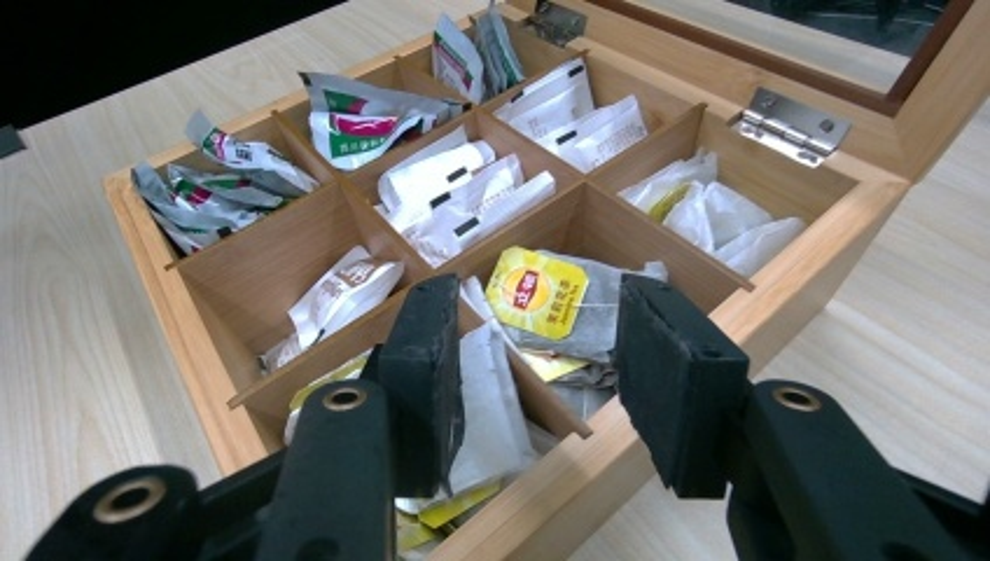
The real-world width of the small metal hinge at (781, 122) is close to 20 mm.
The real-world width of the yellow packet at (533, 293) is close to 32 mm.
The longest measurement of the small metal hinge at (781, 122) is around 36 mm.
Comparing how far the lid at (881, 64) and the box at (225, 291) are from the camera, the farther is the lid.
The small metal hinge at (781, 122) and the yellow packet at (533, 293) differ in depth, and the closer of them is the yellow packet.
